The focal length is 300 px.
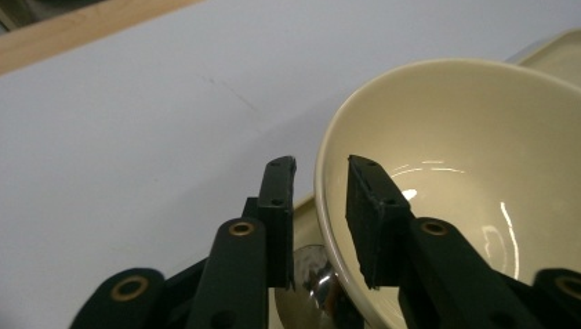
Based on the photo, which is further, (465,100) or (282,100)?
(282,100)

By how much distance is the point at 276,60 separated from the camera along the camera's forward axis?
223mm

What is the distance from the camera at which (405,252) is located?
0.07m

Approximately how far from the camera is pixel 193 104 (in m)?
0.20

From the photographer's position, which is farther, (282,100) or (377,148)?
(282,100)

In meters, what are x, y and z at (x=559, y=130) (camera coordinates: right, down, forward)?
(0.093, -0.012, 0.103)

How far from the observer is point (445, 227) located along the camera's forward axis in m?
0.06

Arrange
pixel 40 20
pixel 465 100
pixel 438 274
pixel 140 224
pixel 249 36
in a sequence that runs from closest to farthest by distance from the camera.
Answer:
pixel 438 274 < pixel 465 100 < pixel 140 224 < pixel 249 36 < pixel 40 20

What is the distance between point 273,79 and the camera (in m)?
0.21

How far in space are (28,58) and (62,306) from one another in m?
0.23

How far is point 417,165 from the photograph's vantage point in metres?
0.14

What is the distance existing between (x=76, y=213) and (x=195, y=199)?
0.07 meters

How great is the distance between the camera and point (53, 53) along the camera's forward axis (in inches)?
10.35

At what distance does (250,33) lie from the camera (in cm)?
23.9

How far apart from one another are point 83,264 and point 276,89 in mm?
150

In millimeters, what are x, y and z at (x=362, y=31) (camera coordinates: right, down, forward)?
(57, -107, 239)

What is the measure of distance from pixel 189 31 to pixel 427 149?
207 millimetres

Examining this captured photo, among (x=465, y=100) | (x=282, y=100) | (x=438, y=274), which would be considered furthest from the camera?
(x=282, y=100)

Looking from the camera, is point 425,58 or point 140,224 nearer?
point 140,224

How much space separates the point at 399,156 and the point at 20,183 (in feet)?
0.69

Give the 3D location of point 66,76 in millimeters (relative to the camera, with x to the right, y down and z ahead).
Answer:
(-164, -64, 218)

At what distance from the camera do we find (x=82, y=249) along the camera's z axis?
15.1 centimetres

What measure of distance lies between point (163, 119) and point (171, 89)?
1.09 inches
